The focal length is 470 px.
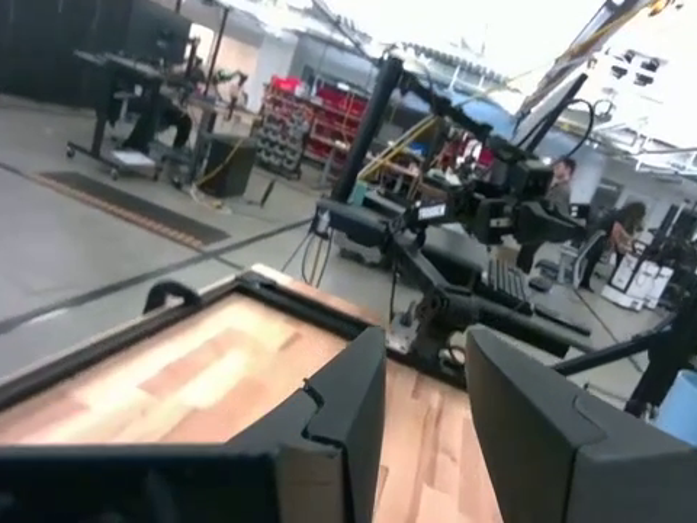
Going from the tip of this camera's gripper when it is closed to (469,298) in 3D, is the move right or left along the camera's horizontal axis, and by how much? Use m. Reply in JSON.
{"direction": "right", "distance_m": 0.194}

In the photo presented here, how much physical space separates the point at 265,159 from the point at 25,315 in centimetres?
379.3

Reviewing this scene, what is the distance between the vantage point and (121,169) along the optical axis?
434.5 cm

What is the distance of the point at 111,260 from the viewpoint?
2844mm

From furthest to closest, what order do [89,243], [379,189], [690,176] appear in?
[690,176], [89,243], [379,189]

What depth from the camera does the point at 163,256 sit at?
3132 mm

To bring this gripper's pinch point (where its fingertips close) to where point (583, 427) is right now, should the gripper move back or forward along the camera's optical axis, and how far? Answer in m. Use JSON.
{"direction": "back", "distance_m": 0.049}

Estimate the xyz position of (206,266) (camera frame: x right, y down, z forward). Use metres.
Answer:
(-0.927, 0.035, 3.185)

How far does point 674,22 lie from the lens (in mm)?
4172

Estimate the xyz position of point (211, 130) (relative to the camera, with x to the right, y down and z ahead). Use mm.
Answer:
(-1330, -1284, 4720)

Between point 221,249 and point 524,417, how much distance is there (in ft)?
11.759

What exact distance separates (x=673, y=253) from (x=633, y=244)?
0.400m

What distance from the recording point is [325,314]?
36.20 inches

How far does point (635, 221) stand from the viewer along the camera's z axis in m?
4.903

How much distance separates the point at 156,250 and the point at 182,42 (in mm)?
1989

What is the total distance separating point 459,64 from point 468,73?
12.6cm

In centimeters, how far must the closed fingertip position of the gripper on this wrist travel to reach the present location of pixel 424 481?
53.9

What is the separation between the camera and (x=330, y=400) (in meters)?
0.071

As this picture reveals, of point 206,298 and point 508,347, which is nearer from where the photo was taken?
point 508,347

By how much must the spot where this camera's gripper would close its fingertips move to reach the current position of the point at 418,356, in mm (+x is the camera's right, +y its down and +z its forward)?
(112, 155, 750)

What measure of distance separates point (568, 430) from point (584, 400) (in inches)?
0.42

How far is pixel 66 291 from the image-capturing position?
241.0cm

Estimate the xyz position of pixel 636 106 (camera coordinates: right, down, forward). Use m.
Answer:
(3.009, -1.617, 4.677)

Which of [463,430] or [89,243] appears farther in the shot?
[89,243]

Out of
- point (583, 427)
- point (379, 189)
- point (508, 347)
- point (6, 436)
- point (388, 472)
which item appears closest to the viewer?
point (583, 427)

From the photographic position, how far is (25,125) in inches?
180.46
